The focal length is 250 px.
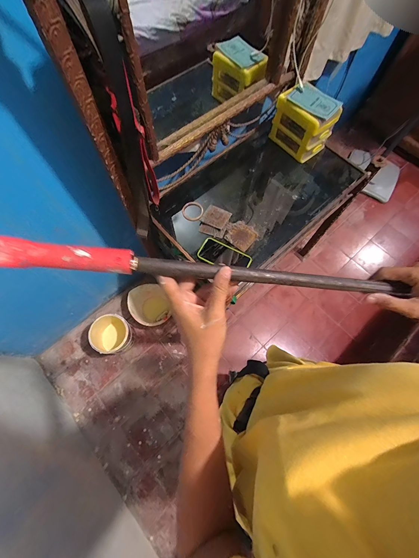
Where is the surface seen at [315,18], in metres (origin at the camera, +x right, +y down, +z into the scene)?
(0.313, -0.769, 0.739)

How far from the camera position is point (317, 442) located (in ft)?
0.711

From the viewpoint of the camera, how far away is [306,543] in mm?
170

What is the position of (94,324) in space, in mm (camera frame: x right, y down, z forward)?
(-557, 222, 1218)

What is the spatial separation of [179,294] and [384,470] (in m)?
0.237

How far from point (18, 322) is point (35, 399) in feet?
1.081

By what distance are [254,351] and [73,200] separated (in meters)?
1.072

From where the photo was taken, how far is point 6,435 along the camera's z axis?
2.684 ft

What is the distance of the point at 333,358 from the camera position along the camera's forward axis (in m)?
1.319

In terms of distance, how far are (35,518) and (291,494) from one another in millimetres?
938

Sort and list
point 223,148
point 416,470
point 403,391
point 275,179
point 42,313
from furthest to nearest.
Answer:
point 42,313 > point 275,179 > point 223,148 > point 403,391 > point 416,470

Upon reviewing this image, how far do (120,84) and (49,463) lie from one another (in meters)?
1.181

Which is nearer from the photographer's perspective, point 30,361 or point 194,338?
point 194,338

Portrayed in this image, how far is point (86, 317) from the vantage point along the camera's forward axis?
4.317 feet

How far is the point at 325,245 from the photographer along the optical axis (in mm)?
1553

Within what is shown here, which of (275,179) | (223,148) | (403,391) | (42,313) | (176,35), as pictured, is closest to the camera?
(403,391)

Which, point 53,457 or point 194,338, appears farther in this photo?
point 53,457

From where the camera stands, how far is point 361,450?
7.81 inches

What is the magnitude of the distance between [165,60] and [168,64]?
2.5 centimetres

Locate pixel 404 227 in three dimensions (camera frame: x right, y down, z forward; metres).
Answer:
(1.186, -0.314, 1.524)

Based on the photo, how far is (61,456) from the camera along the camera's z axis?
3.151ft

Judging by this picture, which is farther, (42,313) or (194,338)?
(42,313)

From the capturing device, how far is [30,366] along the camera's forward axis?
121.3 cm
